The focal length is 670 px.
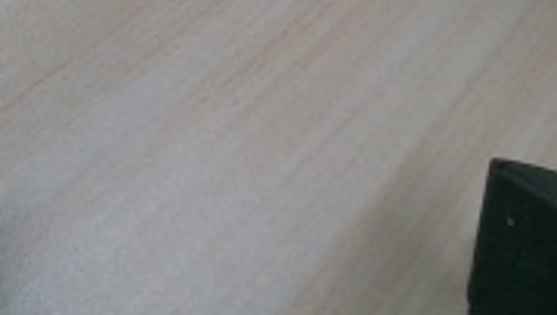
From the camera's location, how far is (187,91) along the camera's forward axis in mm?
123

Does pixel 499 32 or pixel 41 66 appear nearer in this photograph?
pixel 41 66

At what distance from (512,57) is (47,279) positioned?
96 mm

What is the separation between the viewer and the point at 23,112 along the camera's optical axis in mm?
115

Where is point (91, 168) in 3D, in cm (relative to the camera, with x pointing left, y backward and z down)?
(3.2, -11.3, 0.2)

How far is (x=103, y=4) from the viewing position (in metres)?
0.129

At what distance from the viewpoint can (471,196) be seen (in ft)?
0.405

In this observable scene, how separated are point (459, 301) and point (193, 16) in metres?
0.070

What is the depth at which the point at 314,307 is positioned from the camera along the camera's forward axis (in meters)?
0.109

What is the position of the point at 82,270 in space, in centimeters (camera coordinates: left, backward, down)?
(3.2, -10.4, 1.8)

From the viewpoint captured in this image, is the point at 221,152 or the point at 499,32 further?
the point at 499,32

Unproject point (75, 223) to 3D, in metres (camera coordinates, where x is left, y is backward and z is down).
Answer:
(0.034, -0.108, 0.011)

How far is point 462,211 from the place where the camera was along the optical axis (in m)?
0.122

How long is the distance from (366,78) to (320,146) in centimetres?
1.8

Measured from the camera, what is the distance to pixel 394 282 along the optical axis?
11.3 centimetres

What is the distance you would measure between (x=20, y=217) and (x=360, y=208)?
0.188ft

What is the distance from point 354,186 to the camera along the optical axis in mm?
120

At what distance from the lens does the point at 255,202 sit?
0.378 ft

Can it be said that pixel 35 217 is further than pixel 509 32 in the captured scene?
No

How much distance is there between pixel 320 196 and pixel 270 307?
2.2cm
